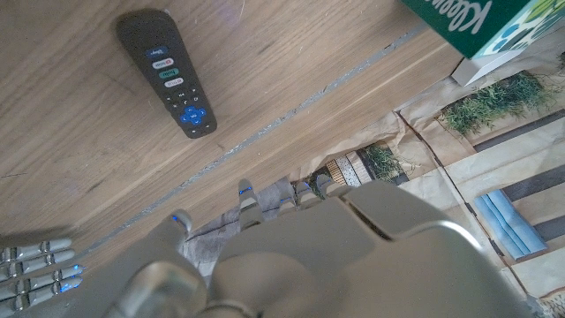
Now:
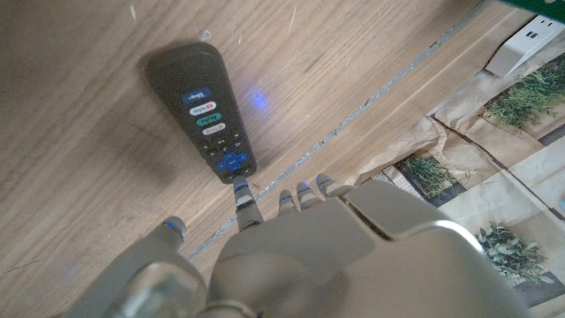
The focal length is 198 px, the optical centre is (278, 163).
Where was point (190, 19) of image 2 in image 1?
[152, 0]
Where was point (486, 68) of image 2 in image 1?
[452, 75]
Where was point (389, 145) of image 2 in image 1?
[356, 132]
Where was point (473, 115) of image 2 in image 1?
[431, 116]
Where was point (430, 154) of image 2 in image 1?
[387, 145]
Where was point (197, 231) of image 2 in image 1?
[166, 178]
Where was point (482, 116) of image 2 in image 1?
[437, 118]
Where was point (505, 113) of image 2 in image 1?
[455, 119]
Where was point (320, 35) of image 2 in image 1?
[270, 25]
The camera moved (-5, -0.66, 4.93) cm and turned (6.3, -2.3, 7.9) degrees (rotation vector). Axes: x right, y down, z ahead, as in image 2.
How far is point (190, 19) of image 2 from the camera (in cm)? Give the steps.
Match in image 1: (152, 0)
Lens distortion: small, but non-square pixels can throw off triangulation
Estimated depth ≈ 10.9 cm
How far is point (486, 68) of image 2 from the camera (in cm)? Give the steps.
Match in image 1: (452, 75)
Lens distortion: small, but non-square pixels can throw off triangulation
Estimated depth ≈ 47.1 cm
